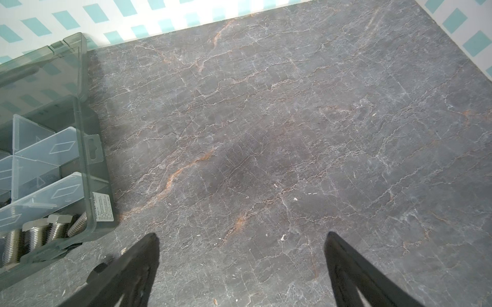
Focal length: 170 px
To line the gripper up with the translucent dark-grey plastic organizer box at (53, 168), it needs to move 274 mm to the left.
The forward distance from the fingertips along the tool axis to the translucent dark-grey plastic organizer box is 154 mm.
